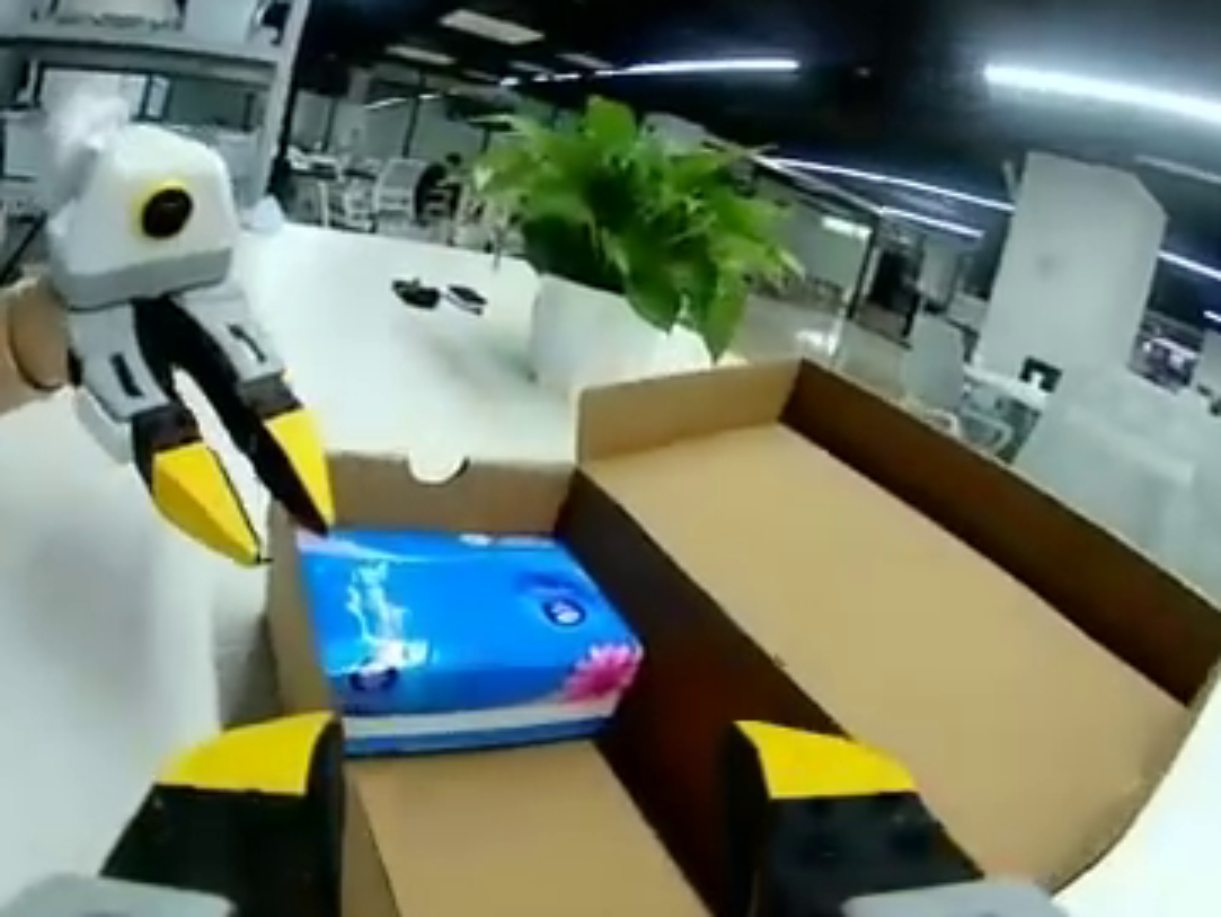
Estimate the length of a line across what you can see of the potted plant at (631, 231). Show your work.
Real size ≈ 26.1 cm
Endpoints: (528, 262), (756, 195)
Apparent size = √((756 − 528)² + (262 − 195)²) = 238 px
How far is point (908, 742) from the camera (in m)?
0.19
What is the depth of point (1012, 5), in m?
2.32
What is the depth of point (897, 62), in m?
3.67
